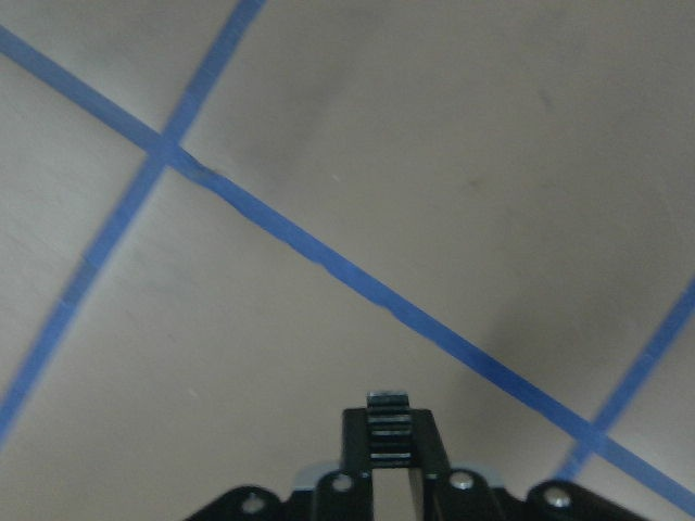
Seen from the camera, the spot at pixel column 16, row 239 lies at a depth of 23.3 centimetres.
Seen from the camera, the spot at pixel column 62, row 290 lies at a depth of 23.6 centimetres.
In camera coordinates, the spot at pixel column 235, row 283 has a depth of 23.6 centimetres.
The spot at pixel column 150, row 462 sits 24.5 centimetres from the camera.
